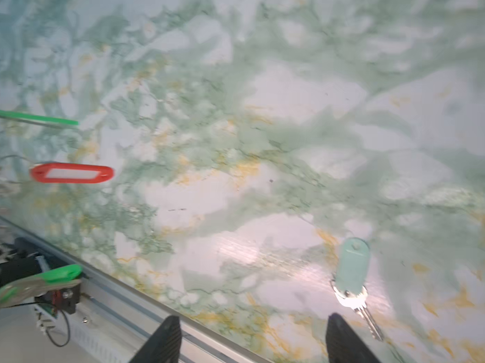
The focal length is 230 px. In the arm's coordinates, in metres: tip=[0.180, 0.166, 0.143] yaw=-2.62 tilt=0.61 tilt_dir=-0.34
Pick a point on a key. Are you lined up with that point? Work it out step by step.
Key: pixel (352, 300)
Where the gripper would land if lowered straight down: (309, 250)
Offset right in the image ≈ 0.035 m
Offset up in the image ≈ -0.039 m
Image right, in the arm's axes = (cos(yaw), sin(yaw)) = (cos(-2.62), sin(-2.62)) = (-0.867, -0.498)
Image up, in the arm's axes = (-sin(yaw), cos(yaw)) = (0.498, -0.867)
Move = offset right * image right + offset up * image up = 0.035 * (-0.867, -0.498) + (-0.039) * (0.498, -0.867) = (-0.050, 0.016) m
Target = tip + move = (0.180, 0.166) + (-0.050, 0.016) = (0.130, 0.182) m
Distance to move = sqrt((-0.050)^2 + 0.016^2) = 0.052 m
Lined up (within 0.02 m)? 0.052 >= 0.02, so no
